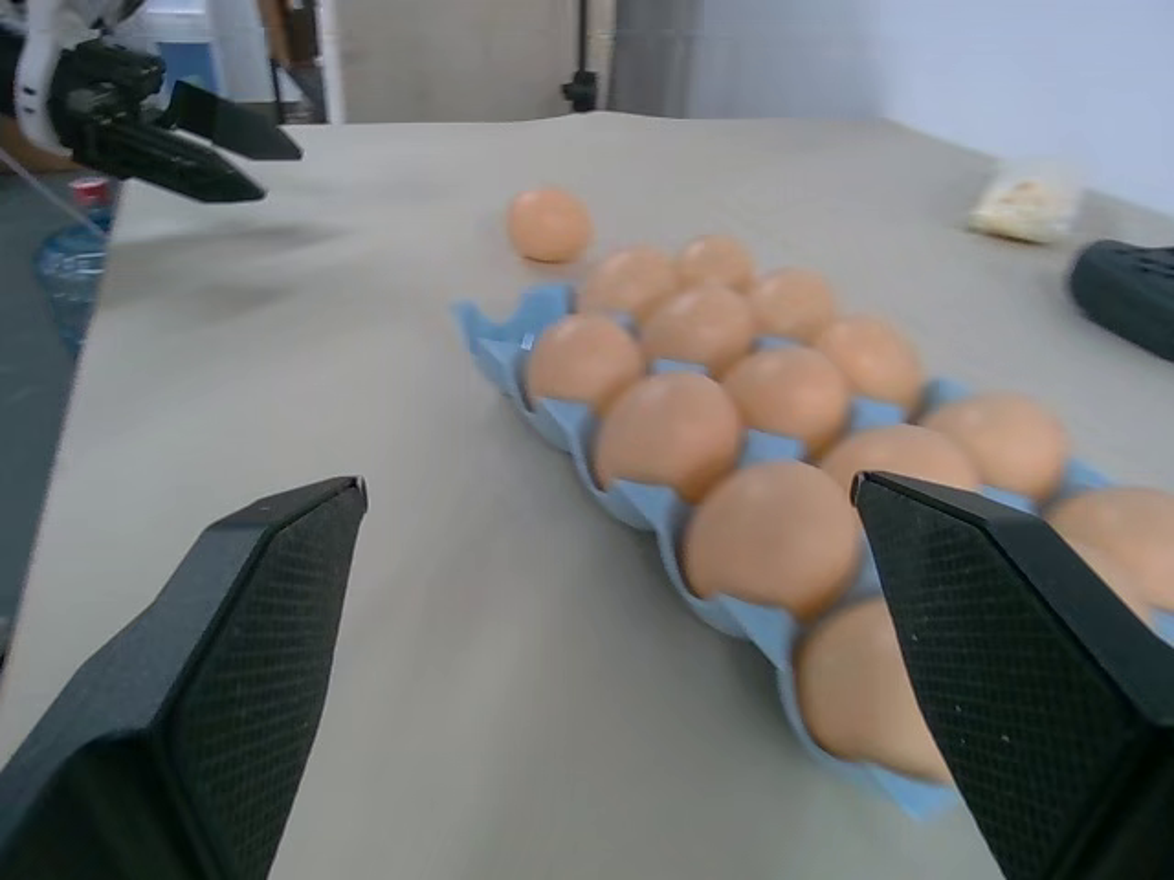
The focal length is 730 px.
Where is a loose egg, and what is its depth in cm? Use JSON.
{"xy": [547, 224], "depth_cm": 39.9}
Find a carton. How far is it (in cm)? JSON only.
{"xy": [562, 426], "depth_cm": 23.0}
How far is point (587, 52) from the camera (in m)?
0.948
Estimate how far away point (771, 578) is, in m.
0.173
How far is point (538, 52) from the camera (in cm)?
95.6
